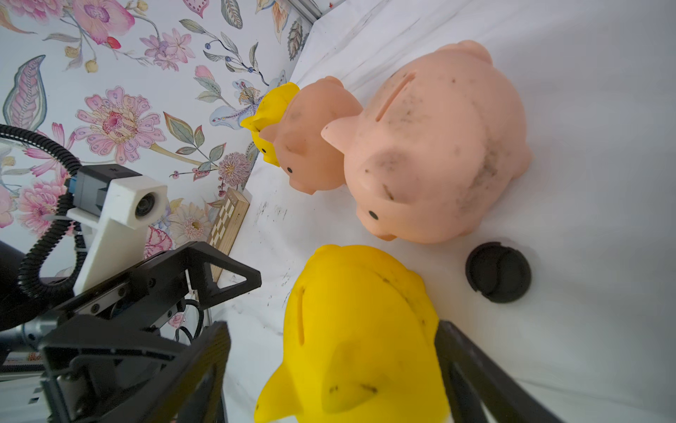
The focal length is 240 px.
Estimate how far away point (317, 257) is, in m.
0.163
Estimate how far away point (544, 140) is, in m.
0.158
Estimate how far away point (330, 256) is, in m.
0.155
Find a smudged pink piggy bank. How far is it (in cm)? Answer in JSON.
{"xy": [435, 148], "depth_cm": 11.7}
